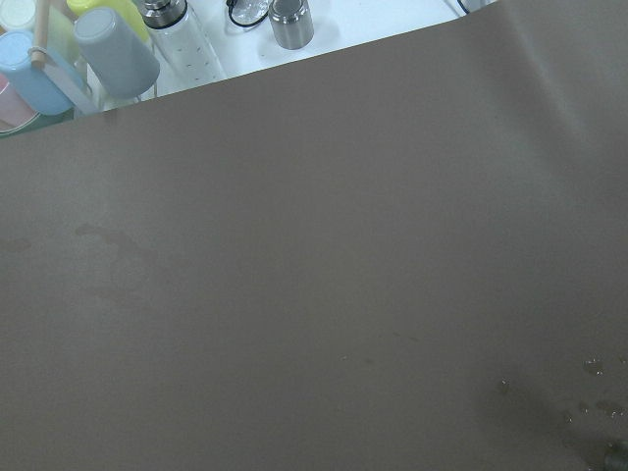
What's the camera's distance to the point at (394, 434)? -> 0.36 m
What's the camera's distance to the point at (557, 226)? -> 0.40 m
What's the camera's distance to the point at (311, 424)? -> 0.38 m
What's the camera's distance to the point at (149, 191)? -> 0.48 m
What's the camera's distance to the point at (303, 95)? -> 0.50 m
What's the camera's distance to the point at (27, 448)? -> 0.41 m
